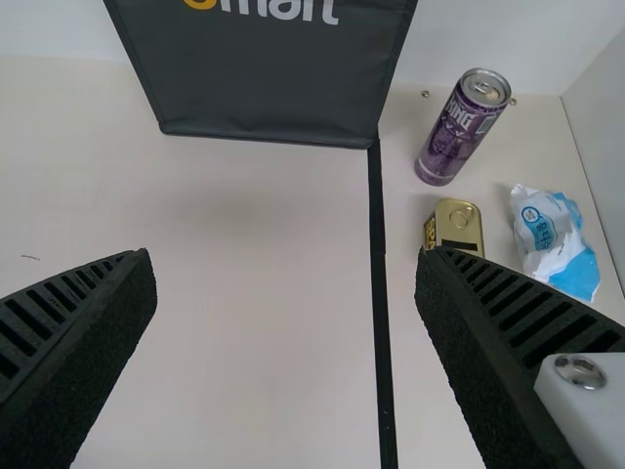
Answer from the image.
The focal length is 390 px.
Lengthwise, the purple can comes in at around 0.155 m.
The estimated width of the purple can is 0.053 m.
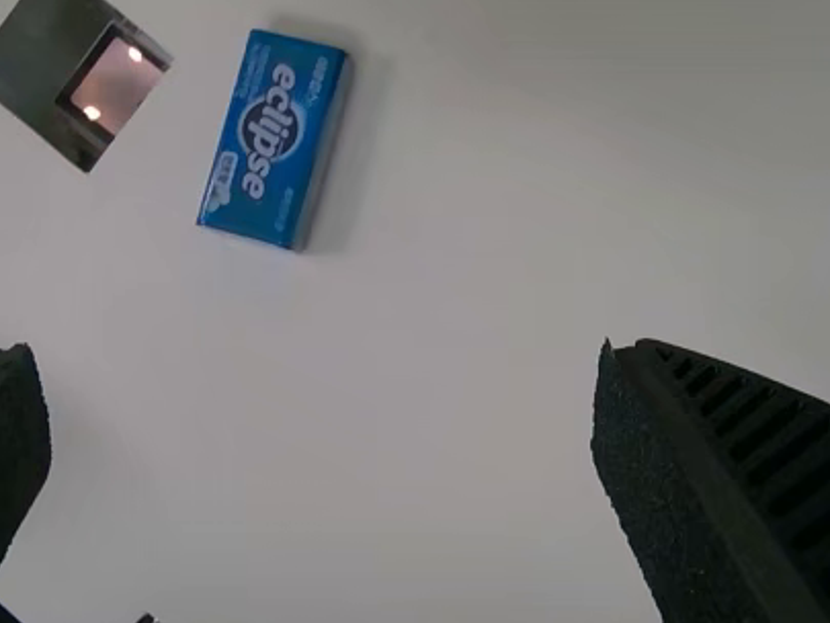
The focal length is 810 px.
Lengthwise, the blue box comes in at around 0.073 m.
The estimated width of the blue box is 0.039 m.
